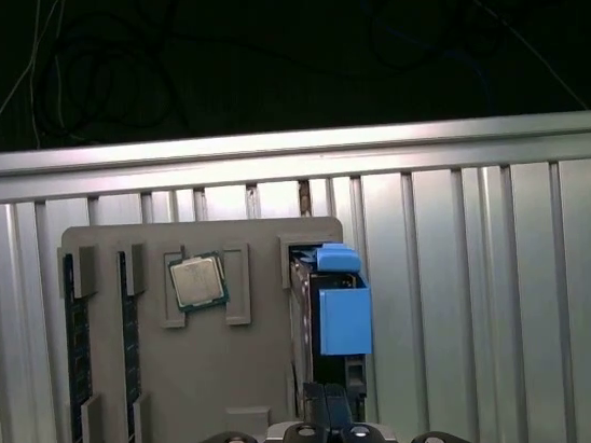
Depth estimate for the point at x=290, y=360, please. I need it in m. 0.316 meters
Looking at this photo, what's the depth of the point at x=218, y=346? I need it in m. 0.314 meters
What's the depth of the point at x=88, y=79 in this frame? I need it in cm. 112.1 centimeters
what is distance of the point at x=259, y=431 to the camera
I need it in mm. 308 millimeters
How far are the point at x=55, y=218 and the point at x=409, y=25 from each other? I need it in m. 1.084 meters
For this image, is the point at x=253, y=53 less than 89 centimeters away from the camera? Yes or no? no
